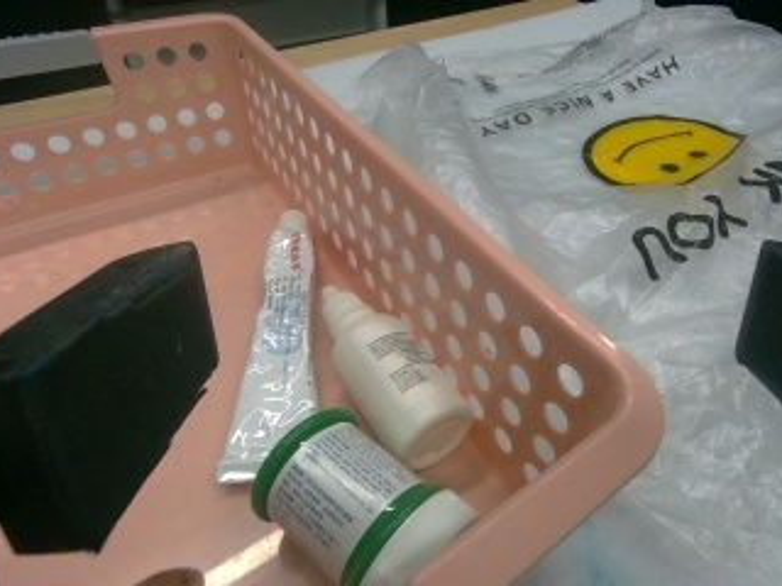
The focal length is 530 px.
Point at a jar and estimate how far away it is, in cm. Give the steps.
Pixel: (353, 501)
Endpoints: (306, 555), (396, 459)
Apparent size = √((396 − 306)² + (555 − 459)²) = 132 px
Actual size ≈ 3.4 cm
Distance from the camera = focal length × actual size ÷ apparent size = 530 × 3.4 ÷ 132 = 13.7 cm
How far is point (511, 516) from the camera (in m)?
0.09
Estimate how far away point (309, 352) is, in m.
0.20
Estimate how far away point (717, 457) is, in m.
0.19
